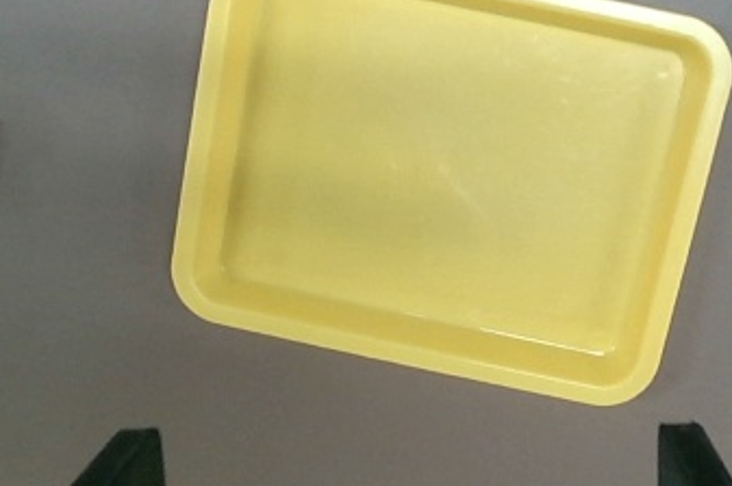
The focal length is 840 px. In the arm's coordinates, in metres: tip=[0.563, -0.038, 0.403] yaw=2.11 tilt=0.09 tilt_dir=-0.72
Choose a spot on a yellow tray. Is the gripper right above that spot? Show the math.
Yellow tray: pixel (446, 176)
Going straight down, the gripper lands at: (496, 138)
Error right in the image ≈ -0.034 m
Error up in the image ≈ -0.026 m
Image right, in the arm's axes = (cos(yaw), sin(yaw)) = (cos(2.11), sin(2.11)) = (-0.513, 0.858)
Image up, in the arm's axes = (-sin(yaw), cos(yaw)) = (-0.858, -0.513)
Move = error right · image right + error up · image up = -0.034 · (-0.513, 0.858) + (-0.026) · (-0.858, -0.513) = (0.040, -0.016) m
Target = tip + move = (0.563, -0.038) + (0.040, -0.016) = (0.603, -0.054) m
Length of the move = √(0.040² + (-0.016)²) = 0.043 m
Lined up (within 0.02 m)? 0.043 ≥ 0.02, so no
